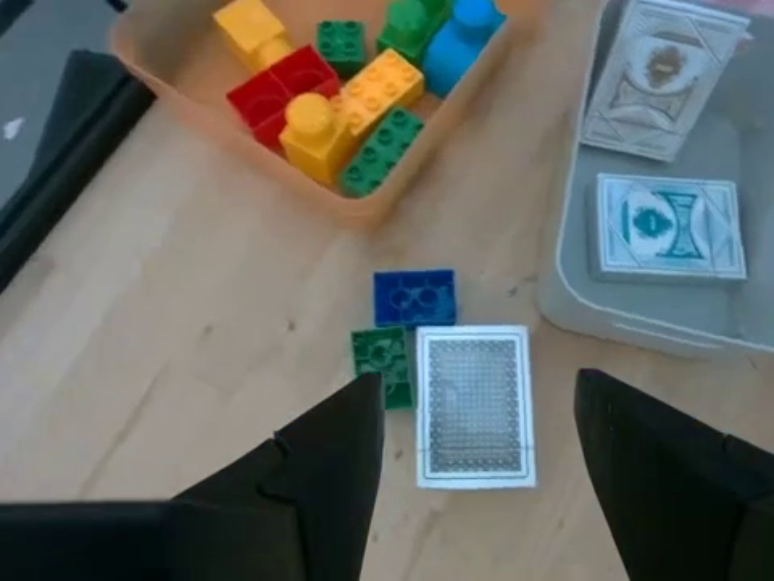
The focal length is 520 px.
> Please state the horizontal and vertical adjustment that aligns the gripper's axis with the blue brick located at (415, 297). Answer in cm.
1.9cm left, 5.2cm down
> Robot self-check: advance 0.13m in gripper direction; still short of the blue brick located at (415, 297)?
yes
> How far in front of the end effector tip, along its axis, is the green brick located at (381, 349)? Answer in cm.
17.4cm
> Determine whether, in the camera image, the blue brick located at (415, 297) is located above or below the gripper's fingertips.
above
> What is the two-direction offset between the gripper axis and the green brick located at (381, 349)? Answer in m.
0.038m left, 0.076m down
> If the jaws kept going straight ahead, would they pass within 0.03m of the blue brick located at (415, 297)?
no
